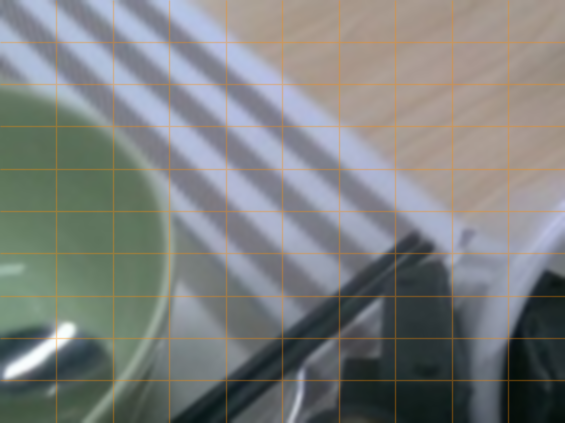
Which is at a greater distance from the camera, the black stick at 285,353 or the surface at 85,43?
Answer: the surface at 85,43
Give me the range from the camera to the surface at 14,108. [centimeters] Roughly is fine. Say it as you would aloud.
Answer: twenty centimetres
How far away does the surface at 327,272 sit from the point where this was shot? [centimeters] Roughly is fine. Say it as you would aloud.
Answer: twenty-five centimetres
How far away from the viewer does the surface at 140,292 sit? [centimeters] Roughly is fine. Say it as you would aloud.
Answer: twenty centimetres
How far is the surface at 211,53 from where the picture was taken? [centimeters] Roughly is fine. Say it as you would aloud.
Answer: thirty-two centimetres
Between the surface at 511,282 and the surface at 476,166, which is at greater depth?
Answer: the surface at 476,166
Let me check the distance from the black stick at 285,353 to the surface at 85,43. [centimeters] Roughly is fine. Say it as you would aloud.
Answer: eighteen centimetres
